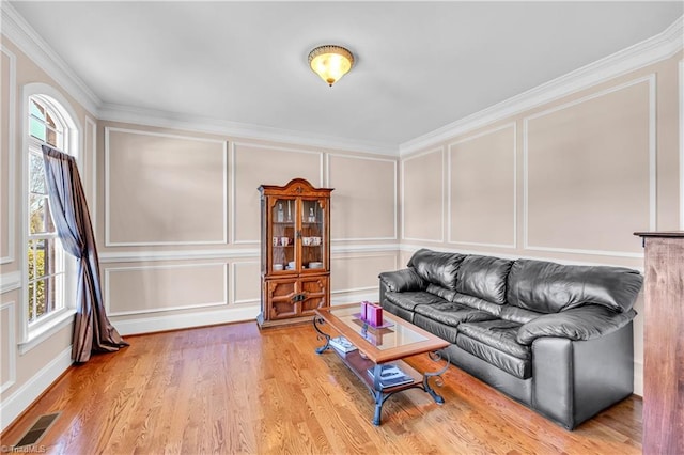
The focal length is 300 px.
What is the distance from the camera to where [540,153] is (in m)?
3.06

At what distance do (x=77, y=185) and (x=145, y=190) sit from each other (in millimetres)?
837

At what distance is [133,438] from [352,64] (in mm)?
3045

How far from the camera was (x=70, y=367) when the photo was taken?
2723 millimetres

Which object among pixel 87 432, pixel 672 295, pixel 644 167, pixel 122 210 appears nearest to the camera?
pixel 672 295

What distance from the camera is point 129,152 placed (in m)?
3.55

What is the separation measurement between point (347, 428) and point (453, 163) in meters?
3.41

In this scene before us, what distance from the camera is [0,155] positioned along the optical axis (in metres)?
1.95

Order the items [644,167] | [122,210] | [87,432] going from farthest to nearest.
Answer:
[122,210], [644,167], [87,432]

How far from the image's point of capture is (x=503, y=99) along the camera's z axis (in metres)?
3.26

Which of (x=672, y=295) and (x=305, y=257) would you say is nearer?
(x=672, y=295)

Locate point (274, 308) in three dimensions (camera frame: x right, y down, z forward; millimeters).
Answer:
(-864, 1028, 3846)

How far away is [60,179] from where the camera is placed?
2592 mm

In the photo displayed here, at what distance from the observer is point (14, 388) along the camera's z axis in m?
2.02

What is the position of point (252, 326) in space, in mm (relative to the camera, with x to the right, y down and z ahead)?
(-1152, 1276, 3898)

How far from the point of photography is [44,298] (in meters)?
2.61

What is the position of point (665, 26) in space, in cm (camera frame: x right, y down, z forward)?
(223, -139, 209)

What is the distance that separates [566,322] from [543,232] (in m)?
1.34

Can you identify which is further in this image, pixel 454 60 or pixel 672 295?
pixel 454 60

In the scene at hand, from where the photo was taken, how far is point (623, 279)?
2.21 metres

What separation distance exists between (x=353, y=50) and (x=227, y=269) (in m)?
3.03

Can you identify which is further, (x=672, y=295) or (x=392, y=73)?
(x=392, y=73)

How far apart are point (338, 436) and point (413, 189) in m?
3.76
